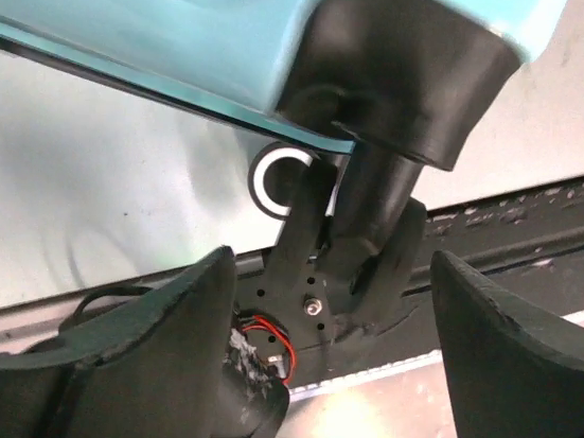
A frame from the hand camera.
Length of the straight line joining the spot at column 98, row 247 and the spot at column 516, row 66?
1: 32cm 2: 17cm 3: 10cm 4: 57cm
1
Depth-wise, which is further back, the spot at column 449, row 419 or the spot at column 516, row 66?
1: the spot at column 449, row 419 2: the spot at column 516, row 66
1
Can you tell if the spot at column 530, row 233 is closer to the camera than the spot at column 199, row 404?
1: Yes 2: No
2
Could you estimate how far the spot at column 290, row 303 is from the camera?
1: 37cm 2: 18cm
1
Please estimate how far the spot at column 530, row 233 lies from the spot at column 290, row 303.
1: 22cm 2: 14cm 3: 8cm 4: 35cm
1
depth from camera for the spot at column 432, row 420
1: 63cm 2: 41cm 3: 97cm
2
